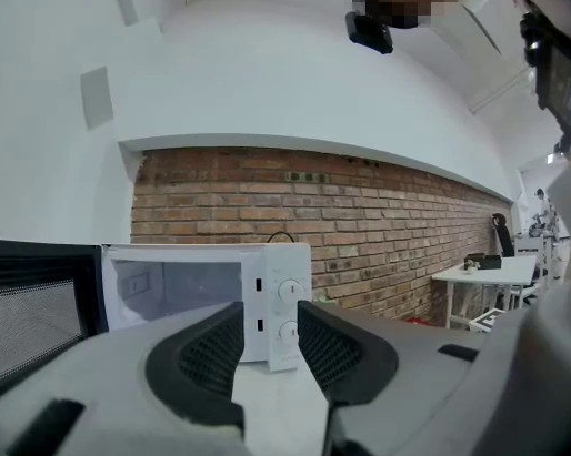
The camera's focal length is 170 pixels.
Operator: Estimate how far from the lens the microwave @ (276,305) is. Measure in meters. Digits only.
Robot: 0.266
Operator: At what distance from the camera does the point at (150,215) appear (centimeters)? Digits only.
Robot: 56.3
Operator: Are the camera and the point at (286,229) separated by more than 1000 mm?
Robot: no
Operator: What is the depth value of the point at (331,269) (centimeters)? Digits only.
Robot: 72.5
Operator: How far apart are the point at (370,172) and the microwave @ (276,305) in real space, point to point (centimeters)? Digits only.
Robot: 85.5
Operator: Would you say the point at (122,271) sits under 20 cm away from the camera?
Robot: no
